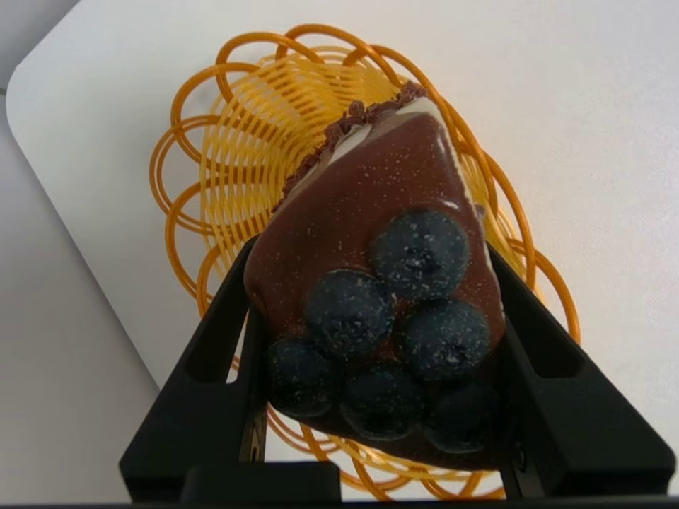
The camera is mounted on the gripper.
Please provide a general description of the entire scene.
A black gripper holds what appears to be a slice of chocolate cake topped with dark, round berries. Beneath it, a yellow-orange woven basket with a looped rim rests on a white surface.

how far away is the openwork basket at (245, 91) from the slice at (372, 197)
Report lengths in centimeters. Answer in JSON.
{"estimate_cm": 11}

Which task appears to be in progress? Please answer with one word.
Grasping

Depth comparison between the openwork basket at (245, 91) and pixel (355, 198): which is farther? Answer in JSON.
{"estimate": "openwork basket at (245, 91)"}

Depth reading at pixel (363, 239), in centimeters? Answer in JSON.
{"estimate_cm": 9}

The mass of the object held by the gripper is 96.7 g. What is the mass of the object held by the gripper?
96.7 g

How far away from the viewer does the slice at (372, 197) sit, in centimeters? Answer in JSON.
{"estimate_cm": 9}

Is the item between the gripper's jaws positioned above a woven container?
Yes, it is.

